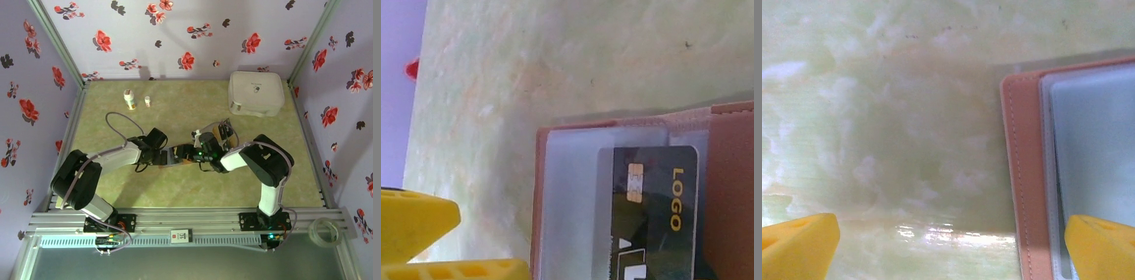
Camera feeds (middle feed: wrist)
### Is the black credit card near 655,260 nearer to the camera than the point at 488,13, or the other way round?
That's the black credit card near 655,260.

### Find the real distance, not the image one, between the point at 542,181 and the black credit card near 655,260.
Roughly 10.0 cm in a straight line.

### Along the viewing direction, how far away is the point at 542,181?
It's 18.5 cm away.

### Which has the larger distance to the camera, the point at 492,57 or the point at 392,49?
That's the point at 392,49.

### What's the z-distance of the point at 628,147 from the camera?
The depth is 10.8 cm.

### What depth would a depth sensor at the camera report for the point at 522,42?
Roughly 23.9 cm from the viewpoint.

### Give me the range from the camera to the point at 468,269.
Estimated at 13.6 cm.

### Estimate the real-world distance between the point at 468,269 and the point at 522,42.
Straight line: 14.8 cm.

